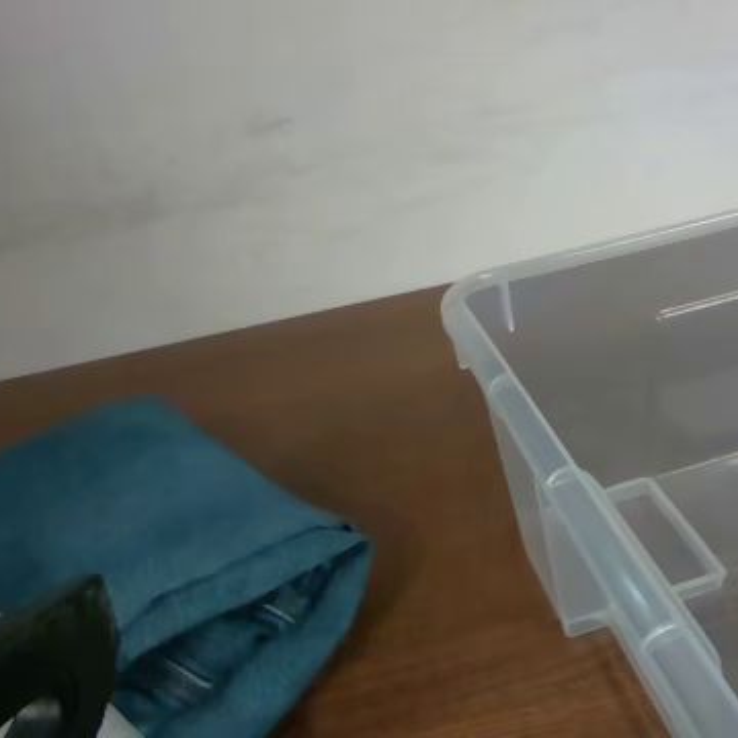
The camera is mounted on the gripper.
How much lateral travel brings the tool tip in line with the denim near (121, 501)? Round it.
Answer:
I'd say 16 cm left.
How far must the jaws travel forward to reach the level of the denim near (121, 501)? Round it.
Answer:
The denim near (121, 501) is 19 cm ahead.
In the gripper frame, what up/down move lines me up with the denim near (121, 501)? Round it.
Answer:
The gripper should go 13 cm down.
